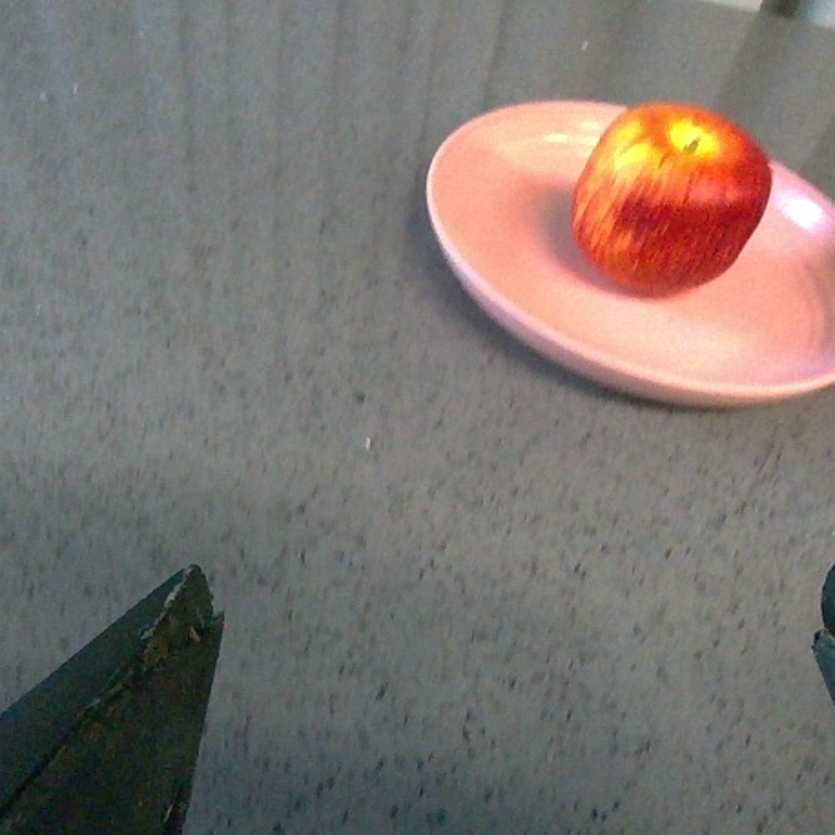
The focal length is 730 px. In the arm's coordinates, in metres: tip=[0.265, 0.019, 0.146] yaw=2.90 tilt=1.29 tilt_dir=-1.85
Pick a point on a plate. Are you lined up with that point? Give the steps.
Plate: pixel (793, 319)
Spot straight below the gripper: (406, 795)
Offset right in the image ~ 0.156 m
Offset up in the image ~ 0.190 m
Image right, in the arm's axes = (cos(yaw), sin(yaw)) = (cos(2.90), sin(2.90)) = (-0.971, 0.239)
Image up, in the arm's axes = (-sin(yaw), cos(yaw)) = (-0.239, -0.971)
Move = offset right * image right + offset up * image up = 0.156 * (-0.971, 0.239) + 0.190 * (-0.239, -0.971) = (-0.197, -0.147) m
Goal = tip + move = (0.265, 0.019) + (-0.197, -0.147) = (0.068, -0.128) m
Distance to move = sqrt((-0.197)**2 + (-0.147)**2) = 0.246 m
Lined up (within 0.02 m)? 0.246 >= 0.02, so no
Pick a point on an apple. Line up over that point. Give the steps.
Apple: pixel (671, 192)
Spot straight below the gripper: (406, 795)
Offset right in the image ~ 0.078 m
Offset up in the image ~ 0.181 m
Image right, in the arm's axes = (cos(yaw), sin(yaw)) = (cos(2.90), sin(2.90)) = (-0.971, 0.239)
Image up, in the arm's axes = (-sin(yaw), cos(yaw)) = (-0.239, -0.971)
Move = offset right * image right + offset up * image up = 0.078 * (-0.971, 0.239) + 0.181 * (-0.239, -0.971) = (-0.119, -0.157) m
Goal = tip + move = (0.265, 0.019) + (-0.119, -0.157) = (0.146, -0.138) m
Distance to move = sqrt((-0.119)**2 + (-0.157)**2) = 0.197 m
Already lined up (within 0.02 m)? 0.197 >= 0.02, so no
